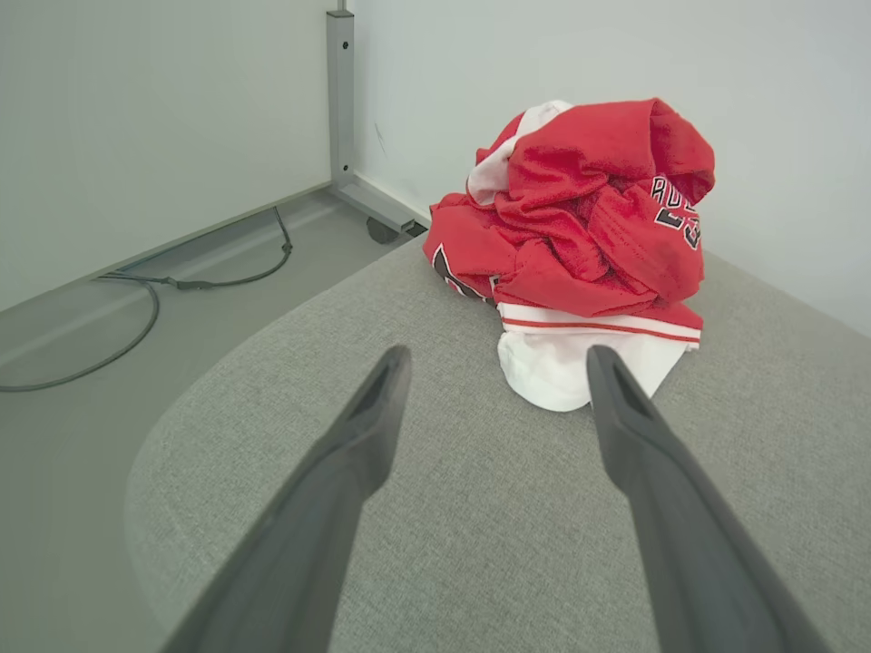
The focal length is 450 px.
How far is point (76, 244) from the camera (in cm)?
52.2
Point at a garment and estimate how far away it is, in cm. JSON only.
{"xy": [564, 238], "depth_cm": 27.6}
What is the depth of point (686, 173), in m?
0.34
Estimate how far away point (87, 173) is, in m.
0.50
